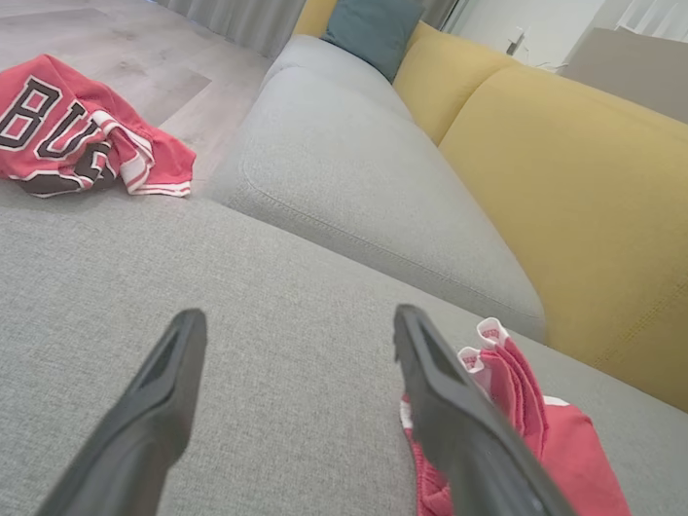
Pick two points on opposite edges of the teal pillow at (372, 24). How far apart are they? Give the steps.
True size ~ 43.9 cm
Endpoints: (334, 8), (409, 40)
Size in the image = sqrt((409 - 334)**2 + (40 - 8)**2) = 82 px
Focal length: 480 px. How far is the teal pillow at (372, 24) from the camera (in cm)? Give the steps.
Depth = focal length * true size / size in the image = 480 * 43.9 / 82 = 257.0 cm
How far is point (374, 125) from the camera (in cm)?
112.6
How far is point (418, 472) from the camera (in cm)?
26.5
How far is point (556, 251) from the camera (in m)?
0.846
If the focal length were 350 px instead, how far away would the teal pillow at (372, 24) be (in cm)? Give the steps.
Depth = focal length * true size / size in the image = 350 * 43.9 / 82 = 187.4 cm
